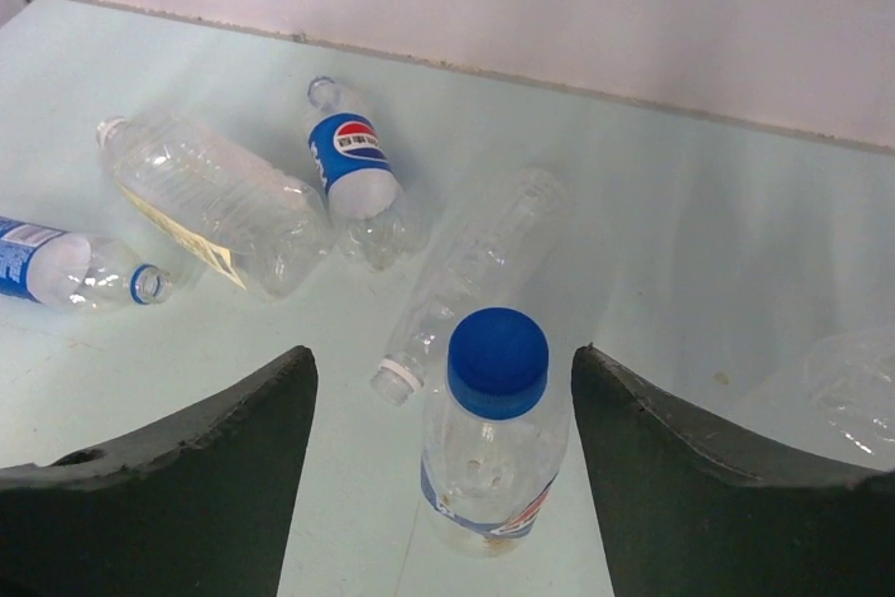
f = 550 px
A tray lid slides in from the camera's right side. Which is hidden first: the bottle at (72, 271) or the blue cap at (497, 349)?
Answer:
the blue cap
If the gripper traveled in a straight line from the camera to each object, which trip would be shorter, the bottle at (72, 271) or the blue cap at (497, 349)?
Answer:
the blue cap
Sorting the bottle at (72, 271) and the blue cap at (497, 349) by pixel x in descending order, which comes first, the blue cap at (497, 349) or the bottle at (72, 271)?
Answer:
the blue cap
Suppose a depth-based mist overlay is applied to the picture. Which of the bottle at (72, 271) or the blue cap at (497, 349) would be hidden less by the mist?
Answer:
the blue cap
